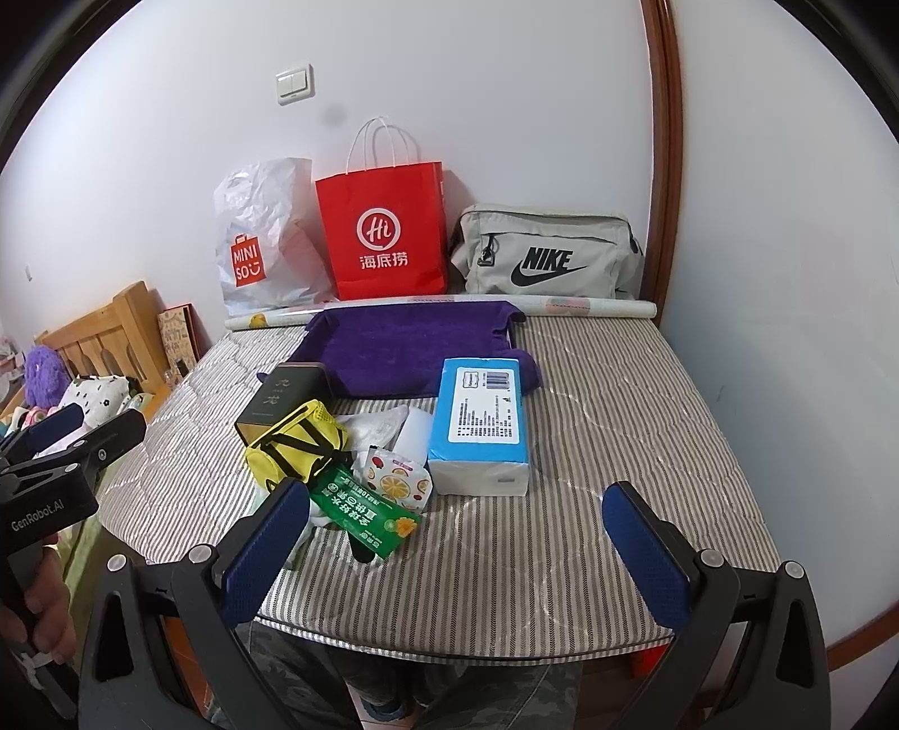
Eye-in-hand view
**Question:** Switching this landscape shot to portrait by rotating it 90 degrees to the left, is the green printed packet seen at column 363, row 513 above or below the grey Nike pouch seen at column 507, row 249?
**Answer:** Below

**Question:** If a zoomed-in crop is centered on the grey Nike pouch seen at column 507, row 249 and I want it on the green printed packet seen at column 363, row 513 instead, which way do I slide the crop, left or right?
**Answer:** Left

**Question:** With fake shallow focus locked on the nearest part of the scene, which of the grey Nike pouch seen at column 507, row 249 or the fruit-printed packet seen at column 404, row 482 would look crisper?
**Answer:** The fruit-printed packet

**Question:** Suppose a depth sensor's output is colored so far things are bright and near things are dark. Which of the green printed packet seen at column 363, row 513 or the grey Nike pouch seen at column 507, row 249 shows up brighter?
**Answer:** The grey Nike pouch

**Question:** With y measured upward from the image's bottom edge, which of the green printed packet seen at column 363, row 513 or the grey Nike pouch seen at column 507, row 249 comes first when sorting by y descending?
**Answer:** The grey Nike pouch

